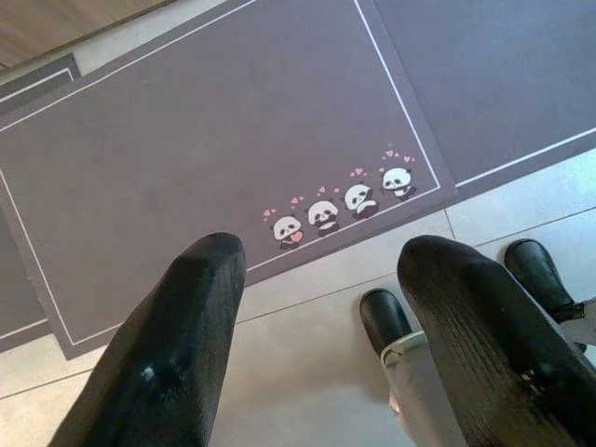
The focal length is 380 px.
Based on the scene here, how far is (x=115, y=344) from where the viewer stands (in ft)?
0.273

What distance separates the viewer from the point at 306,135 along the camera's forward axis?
0.631 meters

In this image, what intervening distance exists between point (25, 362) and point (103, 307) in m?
0.198

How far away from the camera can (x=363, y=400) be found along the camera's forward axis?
2.088 ft

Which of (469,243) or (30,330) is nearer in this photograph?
(469,243)

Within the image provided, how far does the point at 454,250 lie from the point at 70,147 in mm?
762

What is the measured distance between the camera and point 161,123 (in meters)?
0.663

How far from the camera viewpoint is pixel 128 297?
683 mm

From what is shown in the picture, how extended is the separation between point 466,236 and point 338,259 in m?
0.211

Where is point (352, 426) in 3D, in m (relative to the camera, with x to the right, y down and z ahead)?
(0.088, 0.347, 0.639)

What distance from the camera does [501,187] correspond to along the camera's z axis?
0.608 meters

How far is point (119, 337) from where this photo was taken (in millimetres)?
82

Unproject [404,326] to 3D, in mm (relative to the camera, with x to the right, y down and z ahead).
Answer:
(163, 164, 594)

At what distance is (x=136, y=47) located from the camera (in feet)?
2.183

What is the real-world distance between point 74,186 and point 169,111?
22.2 cm

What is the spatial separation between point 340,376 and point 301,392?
7.4 cm

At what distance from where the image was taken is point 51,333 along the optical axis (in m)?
0.703

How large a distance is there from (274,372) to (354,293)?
19.7 centimetres

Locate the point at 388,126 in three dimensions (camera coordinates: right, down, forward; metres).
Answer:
(0.143, -0.156, 0.616)
